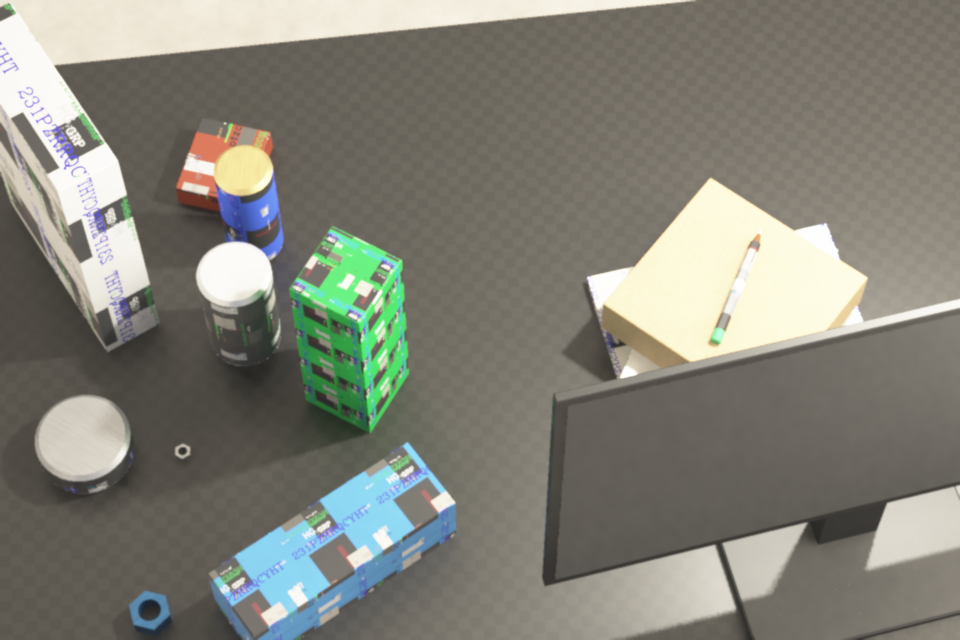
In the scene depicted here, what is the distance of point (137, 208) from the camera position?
2232 mm

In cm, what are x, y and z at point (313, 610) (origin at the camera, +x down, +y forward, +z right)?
(24.8, 199.4, -14.2)

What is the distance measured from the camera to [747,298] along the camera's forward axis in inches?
82.57

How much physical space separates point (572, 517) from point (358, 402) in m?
0.314

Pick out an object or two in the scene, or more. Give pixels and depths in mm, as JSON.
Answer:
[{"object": "can", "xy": [249, 199], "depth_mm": 2095}]

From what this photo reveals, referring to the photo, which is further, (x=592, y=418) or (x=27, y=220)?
(x=27, y=220)

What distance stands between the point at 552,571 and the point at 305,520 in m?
0.227

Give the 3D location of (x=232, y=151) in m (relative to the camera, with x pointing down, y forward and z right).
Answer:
(-0.152, 2.104, -0.223)

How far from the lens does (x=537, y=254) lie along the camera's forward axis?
220.8cm

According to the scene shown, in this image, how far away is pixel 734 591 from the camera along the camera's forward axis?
204.5cm

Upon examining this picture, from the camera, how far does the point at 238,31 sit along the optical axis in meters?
3.410

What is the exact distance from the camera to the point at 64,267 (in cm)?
212.3

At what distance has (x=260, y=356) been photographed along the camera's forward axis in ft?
7.021

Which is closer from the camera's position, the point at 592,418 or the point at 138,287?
the point at 592,418

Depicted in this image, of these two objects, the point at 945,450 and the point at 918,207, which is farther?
the point at 918,207

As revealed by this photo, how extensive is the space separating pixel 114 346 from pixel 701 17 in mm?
672

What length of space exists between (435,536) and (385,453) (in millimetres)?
106

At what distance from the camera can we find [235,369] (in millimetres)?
2151
